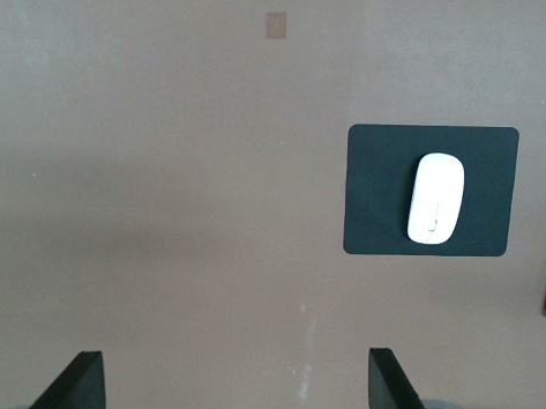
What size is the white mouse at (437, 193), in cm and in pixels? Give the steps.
Real span: about 11.1 cm
Edges: (429, 244), (444, 154)
Span in pixels = sqrt((444 - 429)^2 + (244 - 154)^2) = 91 px
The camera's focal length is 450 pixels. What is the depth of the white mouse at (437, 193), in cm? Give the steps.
Distance = focal length * real span / span in pixels = 450 * 11.1 / 91 = 54.9 cm
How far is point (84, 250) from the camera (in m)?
0.571
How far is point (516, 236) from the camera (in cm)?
56.2
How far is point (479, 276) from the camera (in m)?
0.572
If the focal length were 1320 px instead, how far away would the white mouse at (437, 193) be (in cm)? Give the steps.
Distance = focal length * real span / span in pixels = 1320 * 11.1 / 91 = 161.0 cm
